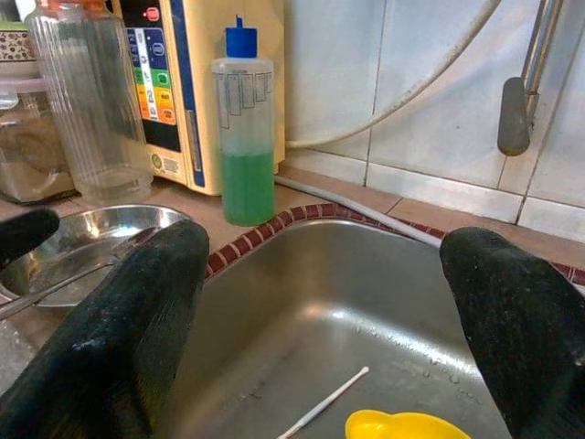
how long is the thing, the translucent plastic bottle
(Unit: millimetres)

192 millimetres.

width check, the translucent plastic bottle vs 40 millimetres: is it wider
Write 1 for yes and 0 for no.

1

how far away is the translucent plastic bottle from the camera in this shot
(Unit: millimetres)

363 millimetres.

